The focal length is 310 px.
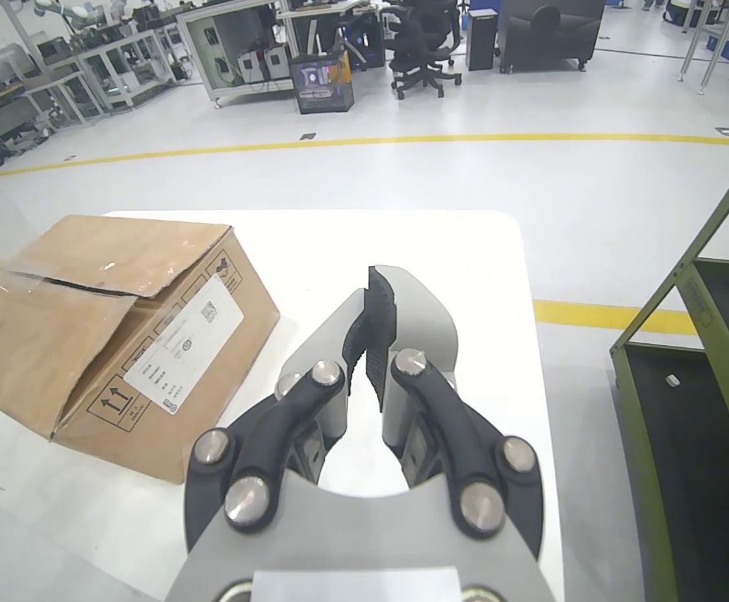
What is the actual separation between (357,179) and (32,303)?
1789 mm

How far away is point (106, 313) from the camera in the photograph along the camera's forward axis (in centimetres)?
26.7

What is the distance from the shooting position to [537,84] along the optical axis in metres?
2.53

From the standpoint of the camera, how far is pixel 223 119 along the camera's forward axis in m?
2.98

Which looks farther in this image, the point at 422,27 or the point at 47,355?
the point at 422,27

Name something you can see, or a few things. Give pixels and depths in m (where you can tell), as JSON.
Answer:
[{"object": "box", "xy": [96, 324], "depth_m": 0.257}, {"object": "green cart", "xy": [715, 413]}]

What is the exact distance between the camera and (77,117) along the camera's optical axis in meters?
3.79

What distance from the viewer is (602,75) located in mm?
2519

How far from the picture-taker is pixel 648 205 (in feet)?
4.57

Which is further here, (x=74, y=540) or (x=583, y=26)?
(x=583, y=26)

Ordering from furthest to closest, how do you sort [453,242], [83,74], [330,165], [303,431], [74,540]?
[83,74]
[330,165]
[453,242]
[74,540]
[303,431]

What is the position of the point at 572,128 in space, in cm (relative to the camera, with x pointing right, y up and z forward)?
(141.8, 118.0, 196.6)

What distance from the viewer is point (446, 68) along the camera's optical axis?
9.775 feet

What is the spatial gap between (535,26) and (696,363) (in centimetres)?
318.5

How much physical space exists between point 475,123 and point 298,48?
5.703ft

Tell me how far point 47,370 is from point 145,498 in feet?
0.59

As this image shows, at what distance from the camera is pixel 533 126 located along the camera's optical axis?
6.719ft

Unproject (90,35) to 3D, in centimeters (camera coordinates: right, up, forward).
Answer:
(-330.1, 317.2, 329.7)
